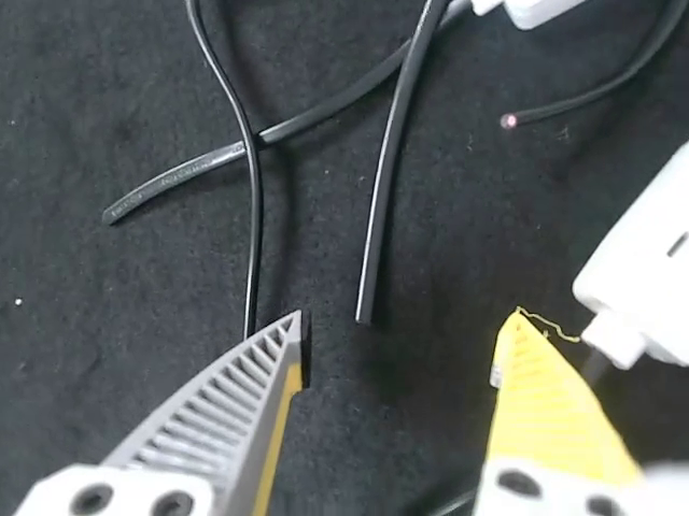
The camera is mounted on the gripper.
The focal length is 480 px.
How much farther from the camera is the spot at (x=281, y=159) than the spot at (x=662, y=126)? 32 millimetres behind.
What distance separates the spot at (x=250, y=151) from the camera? About 147 millimetres from the camera.
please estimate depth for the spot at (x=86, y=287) Looks like 179 millimetres.
